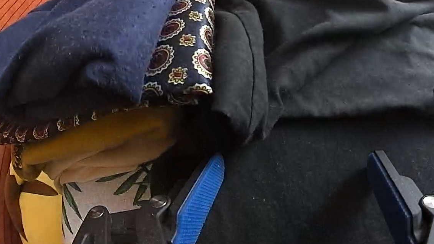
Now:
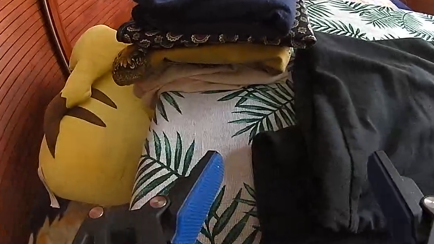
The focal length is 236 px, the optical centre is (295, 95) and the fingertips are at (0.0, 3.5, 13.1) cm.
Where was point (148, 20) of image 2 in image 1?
out of view
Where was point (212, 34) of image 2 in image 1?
[50, 122]
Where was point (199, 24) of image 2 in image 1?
[36, 109]
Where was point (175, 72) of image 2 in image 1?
[59, 163]
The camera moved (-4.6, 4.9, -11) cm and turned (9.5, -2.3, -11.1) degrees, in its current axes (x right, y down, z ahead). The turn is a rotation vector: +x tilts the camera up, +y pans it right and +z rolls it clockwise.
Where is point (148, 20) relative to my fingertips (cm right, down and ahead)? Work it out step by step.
Match in image 1: out of view, so can't triangulate
Depth by eye ≈ 16.0 cm
Right of the camera ≈ -12.0 cm
Down from the camera ≈ -6.2 cm
From the fingertips = (right, down, depth) - fingertips = (-12.0, -6.2, 16.0) - (0.0, 3.5, 13.1) = (-12.0, -9.7, 2.9) cm
If I closed now, would that point be between the fingertips? no
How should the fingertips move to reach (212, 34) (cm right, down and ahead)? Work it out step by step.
Match in image 1: (50, 122)
Lens distortion: too large to triangulate
Depth by eye ≈ 17.5 cm
Right of the camera ≈ -6.5 cm
Down from the camera ≈ -4.9 cm
From the fingertips = (right, down, depth) - fingertips = (-6.5, -4.9, 17.5) - (0.0, 3.5, 13.1) = (-6.5, -8.4, 4.4) cm
If I closed now, would that point be between the fingertips? no
